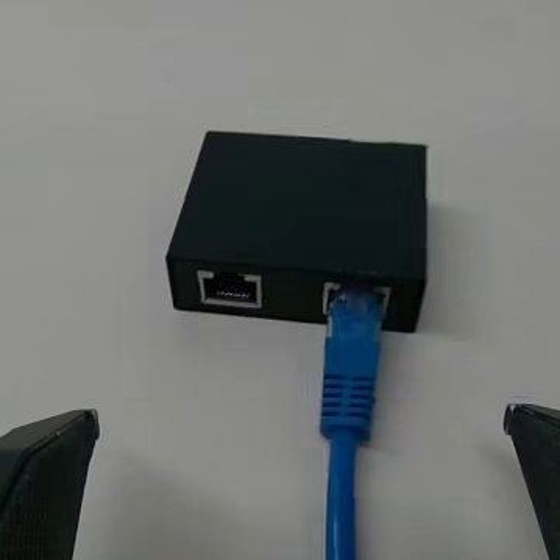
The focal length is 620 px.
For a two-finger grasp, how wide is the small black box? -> Maybe 54 mm.
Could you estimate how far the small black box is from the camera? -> 136 mm.
